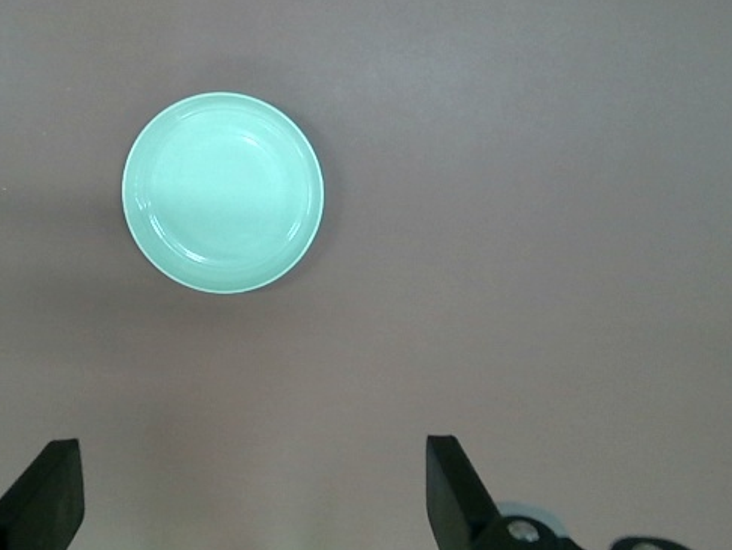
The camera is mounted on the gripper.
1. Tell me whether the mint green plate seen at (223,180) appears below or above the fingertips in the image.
above
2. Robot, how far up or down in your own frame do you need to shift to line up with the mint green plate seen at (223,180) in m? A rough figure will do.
0.06 meters up
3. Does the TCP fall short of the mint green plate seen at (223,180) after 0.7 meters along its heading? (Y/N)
N
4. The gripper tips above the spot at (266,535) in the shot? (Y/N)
Y
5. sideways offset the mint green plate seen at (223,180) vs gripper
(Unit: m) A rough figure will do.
0.05 meters to the left
